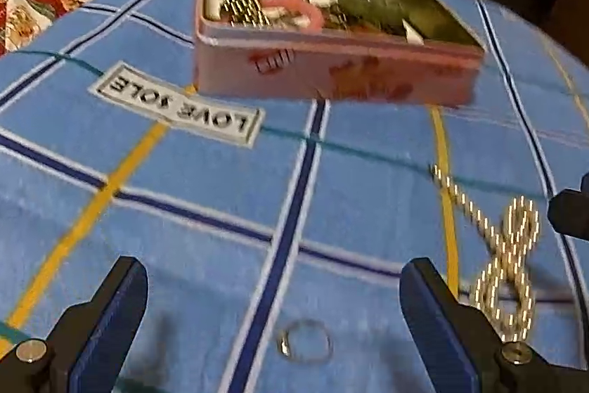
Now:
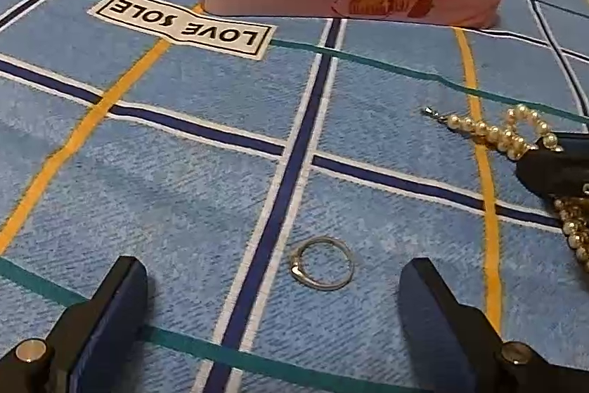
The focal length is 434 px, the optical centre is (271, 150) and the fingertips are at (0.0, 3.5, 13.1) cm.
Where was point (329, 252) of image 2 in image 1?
[311, 333]
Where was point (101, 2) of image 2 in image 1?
[101, 79]
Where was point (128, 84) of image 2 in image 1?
[130, 170]
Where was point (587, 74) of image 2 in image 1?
[555, 152]
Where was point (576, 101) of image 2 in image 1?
[542, 181]
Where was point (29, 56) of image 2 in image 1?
[35, 136]
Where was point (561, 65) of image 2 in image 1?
[531, 143]
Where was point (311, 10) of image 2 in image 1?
[297, 93]
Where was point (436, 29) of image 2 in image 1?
[414, 112]
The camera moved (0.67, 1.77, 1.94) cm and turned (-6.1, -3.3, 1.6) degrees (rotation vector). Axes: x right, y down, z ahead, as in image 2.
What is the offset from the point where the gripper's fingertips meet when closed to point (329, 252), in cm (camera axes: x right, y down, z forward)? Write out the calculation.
Same point in image 1: (311, 333)
Lens distortion: too large to triangulate
Depth by eye ≈ 13.4 cm
Right of the camera = (x − centre x) × depth ÷ focal length = (329 − 271) × 13.4 ÷ 434 = 1.8 cm
Down from the camera = (y − centre y) × depth ÷ focal length = (252 − 150) × 13.4 ÷ 434 = 3.1 cm
From the fingertips = (right, down, depth) − fingertips = (1.8, 3.1, 13.4) − (0.0, 3.5, 13.1) = (1.8, -0.4, 0.3) cm
Between the fingers? yes
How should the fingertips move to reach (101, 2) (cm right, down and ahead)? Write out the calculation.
Same point in image 1: (101, 79)
Lens distortion: too large to triangulate
Depth by eye ≈ 21.5 cm
Right of the camera ≈ -9.3 cm
Down from the camera ≈ -8.1 cm
From the fingertips = (right, down, depth) − fingertips = (-9.3, -8.1, 21.5) − (0.0, 3.5, 13.1) = (-9.3, -11.6, 8.4) cm
Between the fingers? no
